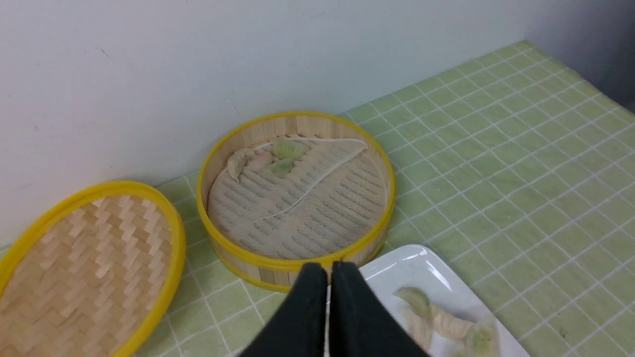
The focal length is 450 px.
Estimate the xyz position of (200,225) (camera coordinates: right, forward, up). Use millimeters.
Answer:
(-165, 619, -57)

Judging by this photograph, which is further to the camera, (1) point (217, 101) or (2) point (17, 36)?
(1) point (217, 101)

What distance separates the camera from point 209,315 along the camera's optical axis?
1.765ft

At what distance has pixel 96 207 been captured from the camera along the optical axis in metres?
0.59

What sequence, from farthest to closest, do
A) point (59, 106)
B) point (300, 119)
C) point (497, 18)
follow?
point (497, 18) → point (300, 119) → point (59, 106)

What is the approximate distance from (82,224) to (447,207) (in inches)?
19.50

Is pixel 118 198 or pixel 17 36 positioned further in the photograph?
pixel 118 198

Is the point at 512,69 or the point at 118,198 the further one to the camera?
the point at 512,69

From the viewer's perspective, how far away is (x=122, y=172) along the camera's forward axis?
0.62m

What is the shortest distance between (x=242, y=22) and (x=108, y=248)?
1.069ft

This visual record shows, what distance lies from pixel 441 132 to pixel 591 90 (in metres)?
0.30

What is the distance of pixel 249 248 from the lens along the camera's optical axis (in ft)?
1.82

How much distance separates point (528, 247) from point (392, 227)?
0.584ft

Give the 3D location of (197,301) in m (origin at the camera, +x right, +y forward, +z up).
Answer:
(-0.150, 0.550, -0.144)

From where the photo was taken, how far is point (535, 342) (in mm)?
517

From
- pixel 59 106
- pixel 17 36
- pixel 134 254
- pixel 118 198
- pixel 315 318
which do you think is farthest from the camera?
pixel 118 198

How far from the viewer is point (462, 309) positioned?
0.53 metres

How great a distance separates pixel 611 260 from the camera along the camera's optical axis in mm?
583

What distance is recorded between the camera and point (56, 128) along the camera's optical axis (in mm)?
521

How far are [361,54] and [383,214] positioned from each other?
273mm

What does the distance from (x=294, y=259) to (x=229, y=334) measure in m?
0.12

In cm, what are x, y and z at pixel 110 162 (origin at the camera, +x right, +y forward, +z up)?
(-27.6, 59.3, 2.9)

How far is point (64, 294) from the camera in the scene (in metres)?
0.54
